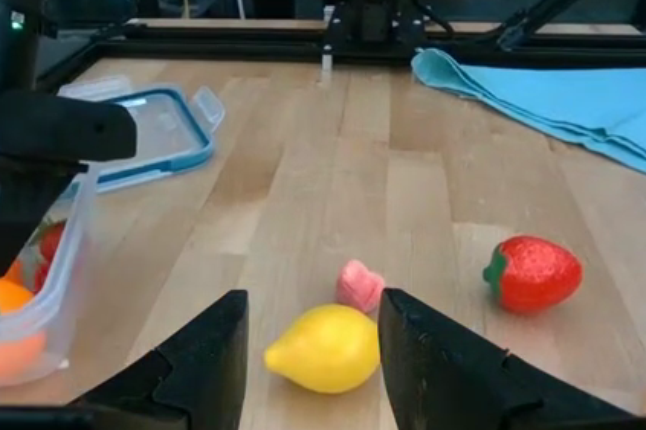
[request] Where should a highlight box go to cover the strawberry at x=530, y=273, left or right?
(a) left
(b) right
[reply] (b)
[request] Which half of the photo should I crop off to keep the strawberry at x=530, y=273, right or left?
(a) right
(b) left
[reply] (b)
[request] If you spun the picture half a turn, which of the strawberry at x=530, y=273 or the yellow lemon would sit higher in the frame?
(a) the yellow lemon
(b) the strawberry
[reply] (a)
